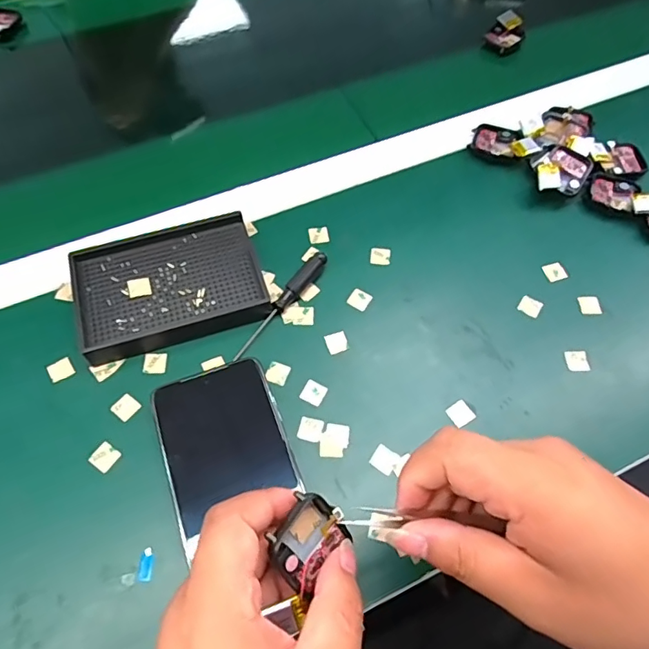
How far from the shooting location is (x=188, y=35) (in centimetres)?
92.2

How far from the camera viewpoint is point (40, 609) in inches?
11.54

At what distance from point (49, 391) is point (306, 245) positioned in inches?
8.75

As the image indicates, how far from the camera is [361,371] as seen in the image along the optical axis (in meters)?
0.368

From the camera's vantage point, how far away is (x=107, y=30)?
0.879 m

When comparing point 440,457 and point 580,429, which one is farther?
point 580,429

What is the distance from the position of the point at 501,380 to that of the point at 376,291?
0.115 m

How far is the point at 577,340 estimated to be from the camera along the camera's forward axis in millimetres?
382

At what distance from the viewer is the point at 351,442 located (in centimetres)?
34.1

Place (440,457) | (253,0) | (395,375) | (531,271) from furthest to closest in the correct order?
(253,0) > (531,271) > (395,375) > (440,457)

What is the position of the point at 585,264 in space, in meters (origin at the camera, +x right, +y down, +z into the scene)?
(0.212, -0.048, 0.408)

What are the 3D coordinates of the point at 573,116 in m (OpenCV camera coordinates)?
(0.235, -0.196, 0.475)

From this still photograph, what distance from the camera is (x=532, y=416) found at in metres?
0.353

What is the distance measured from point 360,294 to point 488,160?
18.7cm

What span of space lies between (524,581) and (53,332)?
1.136 ft

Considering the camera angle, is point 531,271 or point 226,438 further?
point 531,271

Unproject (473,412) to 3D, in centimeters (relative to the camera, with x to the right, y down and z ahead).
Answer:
(10.5, 6.2, 35.2)

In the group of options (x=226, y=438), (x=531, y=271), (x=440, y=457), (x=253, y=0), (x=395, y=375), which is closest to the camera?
(x=440, y=457)

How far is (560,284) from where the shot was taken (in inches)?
15.95

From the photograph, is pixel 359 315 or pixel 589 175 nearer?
pixel 359 315

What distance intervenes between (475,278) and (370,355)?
0.112 m

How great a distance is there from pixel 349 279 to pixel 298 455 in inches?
5.78

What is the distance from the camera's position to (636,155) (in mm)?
458
